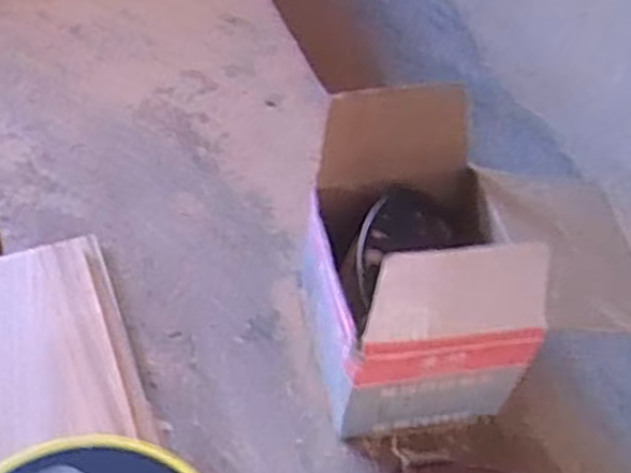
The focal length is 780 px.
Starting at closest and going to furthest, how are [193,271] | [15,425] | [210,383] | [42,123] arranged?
[15,425] < [210,383] < [193,271] < [42,123]

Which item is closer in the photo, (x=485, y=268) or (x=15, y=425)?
(x=485, y=268)

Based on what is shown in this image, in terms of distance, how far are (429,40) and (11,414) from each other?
1.849 feet

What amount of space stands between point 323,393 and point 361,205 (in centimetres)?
12.7

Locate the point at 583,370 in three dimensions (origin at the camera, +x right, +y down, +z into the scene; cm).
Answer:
(22.4, 11.3, 66.9)

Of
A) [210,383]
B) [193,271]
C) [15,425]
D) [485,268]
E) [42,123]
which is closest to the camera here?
[485,268]

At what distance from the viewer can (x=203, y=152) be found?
658mm

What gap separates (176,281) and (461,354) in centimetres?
23.0

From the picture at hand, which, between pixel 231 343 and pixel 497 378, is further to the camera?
pixel 231 343

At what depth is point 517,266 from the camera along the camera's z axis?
16.15 inches

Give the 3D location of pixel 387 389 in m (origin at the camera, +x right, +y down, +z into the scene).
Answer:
(0.042, 0.089, 0.453)

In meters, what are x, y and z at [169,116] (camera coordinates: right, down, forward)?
(-0.131, -0.107, 0.688)

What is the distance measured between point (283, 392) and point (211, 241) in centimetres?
14.1

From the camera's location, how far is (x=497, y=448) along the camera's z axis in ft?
1.68

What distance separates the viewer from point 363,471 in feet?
1.59

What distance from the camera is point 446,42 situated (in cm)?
76.7

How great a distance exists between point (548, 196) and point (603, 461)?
10.34 inches

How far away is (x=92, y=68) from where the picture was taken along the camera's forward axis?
0.73 metres

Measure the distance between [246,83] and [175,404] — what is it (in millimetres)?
335

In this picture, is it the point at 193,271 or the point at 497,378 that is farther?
the point at 193,271

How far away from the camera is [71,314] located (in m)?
0.52

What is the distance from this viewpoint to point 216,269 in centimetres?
58.0

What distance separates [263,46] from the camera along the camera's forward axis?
0.76m
